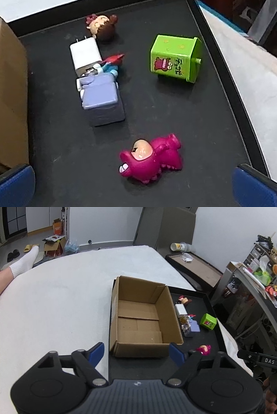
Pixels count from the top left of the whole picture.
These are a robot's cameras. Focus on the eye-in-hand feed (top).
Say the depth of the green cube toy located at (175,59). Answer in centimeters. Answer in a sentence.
From the lens, the green cube toy located at (175,59) is about 35.3 centimeters away.
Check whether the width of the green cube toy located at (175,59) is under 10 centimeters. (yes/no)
Yes.
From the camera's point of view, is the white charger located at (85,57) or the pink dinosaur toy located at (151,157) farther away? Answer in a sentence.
Depth comparison of the pink dinosaur toy located at (151,157) and the white charger located at (85,57): the farther is the white charger.
